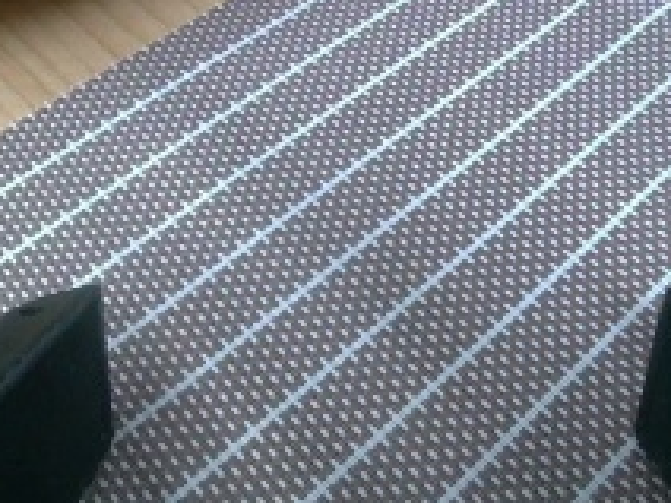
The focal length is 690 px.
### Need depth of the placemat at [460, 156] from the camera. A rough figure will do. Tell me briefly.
From the viewpoint of this photo, the placemat at [460, 156] is 13 centimetres away.

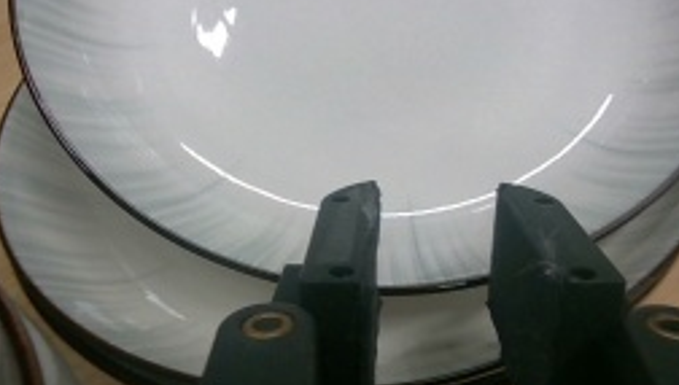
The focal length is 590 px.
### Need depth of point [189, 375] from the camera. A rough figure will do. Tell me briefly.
From the viewpoint of this photo, point [189, 375] is 10 centimetres away.

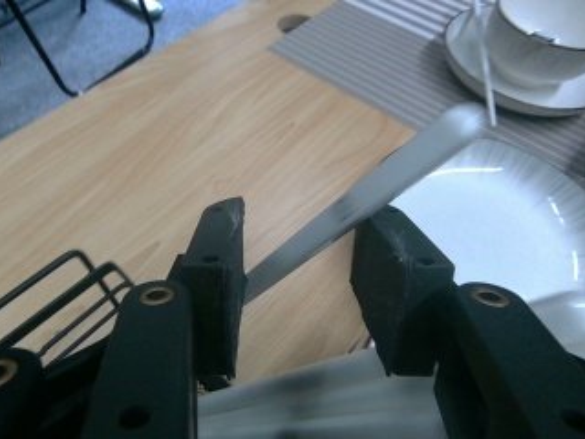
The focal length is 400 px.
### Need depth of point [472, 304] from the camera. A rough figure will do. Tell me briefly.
From the viewpoint of this photo, point [472, 304] is 7 centimetres away.

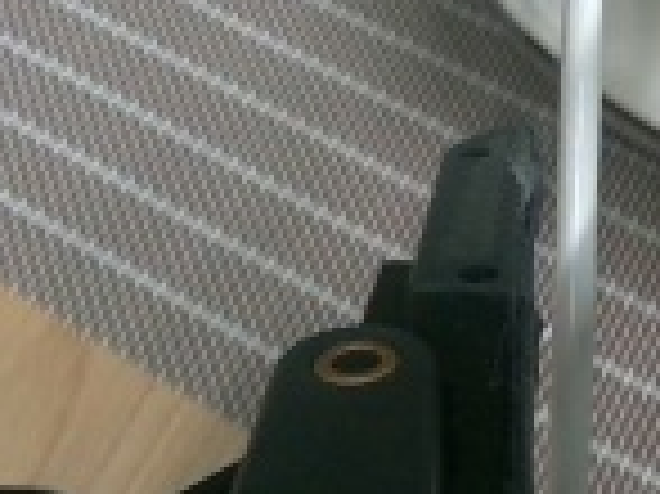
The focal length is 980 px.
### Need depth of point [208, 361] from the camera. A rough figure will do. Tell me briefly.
From the viewpoint of this photo, point [208, 361] is 17 centimetres away.

